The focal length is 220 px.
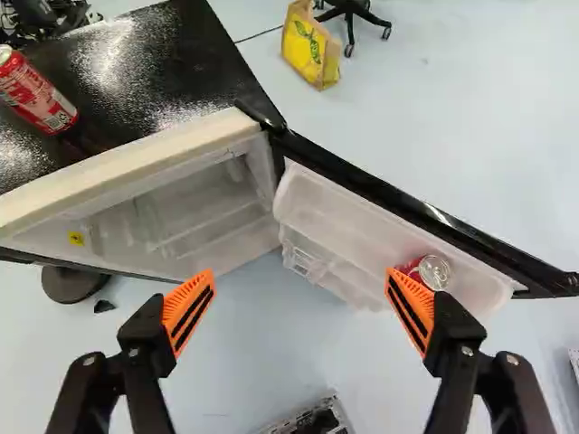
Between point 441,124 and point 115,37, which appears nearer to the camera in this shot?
point 115,37

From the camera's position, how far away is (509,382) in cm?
9.0

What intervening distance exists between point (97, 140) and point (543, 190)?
6.626ft

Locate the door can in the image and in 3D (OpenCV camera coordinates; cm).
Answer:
[429, 269], at (20.1, 6.7, 33.1)

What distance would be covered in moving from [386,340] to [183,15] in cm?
124.9

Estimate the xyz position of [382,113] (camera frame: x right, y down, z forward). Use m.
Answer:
(0.550, -0.739, 1.406)

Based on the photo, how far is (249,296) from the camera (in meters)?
1.012

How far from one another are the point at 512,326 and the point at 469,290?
1.079m

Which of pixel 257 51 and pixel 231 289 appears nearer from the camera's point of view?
pixel 231 289

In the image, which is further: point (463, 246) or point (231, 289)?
point (231, 289)

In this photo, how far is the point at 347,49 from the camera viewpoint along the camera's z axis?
1556mm

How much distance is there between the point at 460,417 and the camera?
7.8cm

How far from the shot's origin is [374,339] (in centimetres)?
96.8

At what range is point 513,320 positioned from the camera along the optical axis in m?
1.017

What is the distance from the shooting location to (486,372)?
0.101m

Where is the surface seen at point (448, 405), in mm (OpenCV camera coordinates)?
(59, 70, 82)

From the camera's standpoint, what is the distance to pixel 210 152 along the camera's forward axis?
332 mm

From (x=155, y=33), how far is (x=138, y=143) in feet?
0.844
